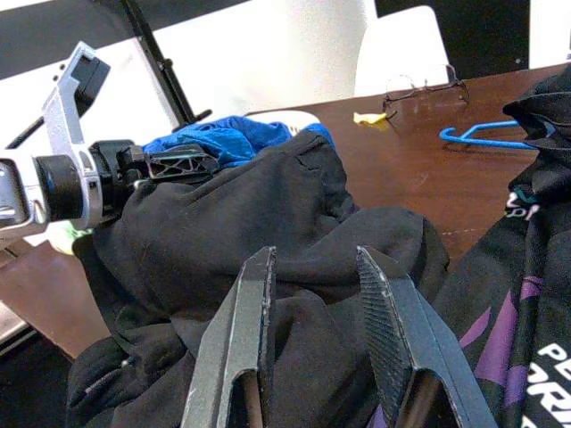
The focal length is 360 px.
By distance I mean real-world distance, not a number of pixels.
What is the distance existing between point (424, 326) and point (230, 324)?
0.132 feet

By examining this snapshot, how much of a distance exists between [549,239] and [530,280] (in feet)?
0.12

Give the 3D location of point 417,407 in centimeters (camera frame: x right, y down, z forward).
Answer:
(2.5, 3.8, 6.9)

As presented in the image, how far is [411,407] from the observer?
0.07 m

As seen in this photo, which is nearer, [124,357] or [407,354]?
[407,354]

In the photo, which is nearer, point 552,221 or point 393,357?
point 393,357

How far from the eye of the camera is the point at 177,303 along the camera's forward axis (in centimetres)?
23.2

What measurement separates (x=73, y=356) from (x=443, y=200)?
360 mm

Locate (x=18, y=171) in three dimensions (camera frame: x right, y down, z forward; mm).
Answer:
(-171, -25, 232)

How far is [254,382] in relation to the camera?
0.07m

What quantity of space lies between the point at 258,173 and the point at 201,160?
0.235 ft

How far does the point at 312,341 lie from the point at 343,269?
0.164ft

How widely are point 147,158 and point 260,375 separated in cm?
25.0

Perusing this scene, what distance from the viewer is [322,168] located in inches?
11.59

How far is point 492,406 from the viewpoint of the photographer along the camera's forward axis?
150 mm

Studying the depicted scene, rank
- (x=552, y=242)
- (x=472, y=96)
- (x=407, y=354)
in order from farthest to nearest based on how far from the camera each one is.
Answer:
1. (x=472, y=96)
2. (x=552, y=242)
3. (x=407, y=354)

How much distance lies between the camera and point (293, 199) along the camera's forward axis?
0.26m

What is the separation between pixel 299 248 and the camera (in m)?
0.24

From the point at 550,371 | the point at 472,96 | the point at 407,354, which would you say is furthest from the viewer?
the point at 472,96

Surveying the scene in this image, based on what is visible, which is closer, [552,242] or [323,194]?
[552,242]

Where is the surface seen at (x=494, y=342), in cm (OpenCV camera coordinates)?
(10.1, 6.4, 17.4)

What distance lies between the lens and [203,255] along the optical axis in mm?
215

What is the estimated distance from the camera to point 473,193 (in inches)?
13.24
